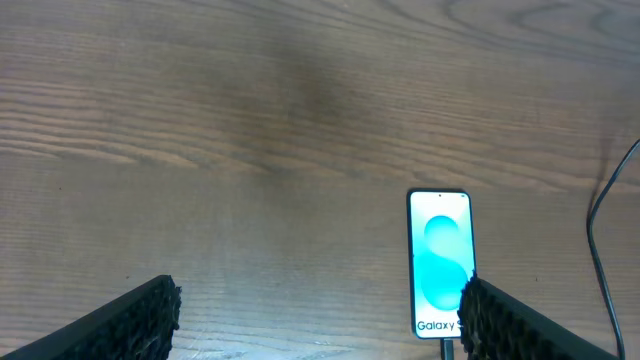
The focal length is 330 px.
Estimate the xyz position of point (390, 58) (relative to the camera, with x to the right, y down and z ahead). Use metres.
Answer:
(0.085, -0.153, 0.407)

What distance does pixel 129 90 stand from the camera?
0.35 metres

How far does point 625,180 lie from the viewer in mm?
427

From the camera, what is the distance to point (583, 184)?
1.361ft

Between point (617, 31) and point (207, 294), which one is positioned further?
point (617, 31)

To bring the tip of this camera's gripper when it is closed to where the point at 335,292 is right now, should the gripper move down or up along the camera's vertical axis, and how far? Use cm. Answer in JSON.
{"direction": "down", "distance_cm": 8.3}

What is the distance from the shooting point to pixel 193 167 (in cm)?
34.1

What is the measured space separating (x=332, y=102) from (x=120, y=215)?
0.26m

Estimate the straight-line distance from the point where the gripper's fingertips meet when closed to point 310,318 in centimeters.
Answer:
25.6

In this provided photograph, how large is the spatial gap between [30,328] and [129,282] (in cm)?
8.7

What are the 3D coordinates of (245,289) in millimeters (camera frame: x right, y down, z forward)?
(-77, 109, 324)

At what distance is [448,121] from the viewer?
402mm

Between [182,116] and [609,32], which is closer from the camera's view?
[182,116]

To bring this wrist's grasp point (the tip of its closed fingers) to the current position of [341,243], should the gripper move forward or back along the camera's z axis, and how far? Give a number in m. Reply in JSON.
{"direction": "forward", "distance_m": 0.254}

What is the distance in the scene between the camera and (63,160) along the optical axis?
0.32 metres

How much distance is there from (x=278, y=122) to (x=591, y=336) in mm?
437

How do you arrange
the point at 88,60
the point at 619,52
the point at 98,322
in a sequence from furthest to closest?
the point at 619,52, the point at 88,60, the point at 98,322

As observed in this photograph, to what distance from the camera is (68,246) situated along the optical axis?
307 mm

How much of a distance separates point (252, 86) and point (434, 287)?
0.986 feet

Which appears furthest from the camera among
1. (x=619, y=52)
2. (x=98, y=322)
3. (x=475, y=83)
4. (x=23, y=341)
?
(x=619, y=52)

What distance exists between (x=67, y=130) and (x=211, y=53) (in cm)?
16.9

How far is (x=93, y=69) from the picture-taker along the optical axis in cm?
34.6

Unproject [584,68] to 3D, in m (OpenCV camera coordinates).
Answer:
(0.372, -0.159, 0.456)

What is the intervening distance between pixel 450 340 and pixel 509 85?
329 mm

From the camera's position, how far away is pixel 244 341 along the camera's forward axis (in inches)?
12.38

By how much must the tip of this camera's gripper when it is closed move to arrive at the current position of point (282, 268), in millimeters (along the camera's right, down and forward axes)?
(-40, 57, 239)

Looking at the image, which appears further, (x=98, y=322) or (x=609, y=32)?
(x=609, y=32)
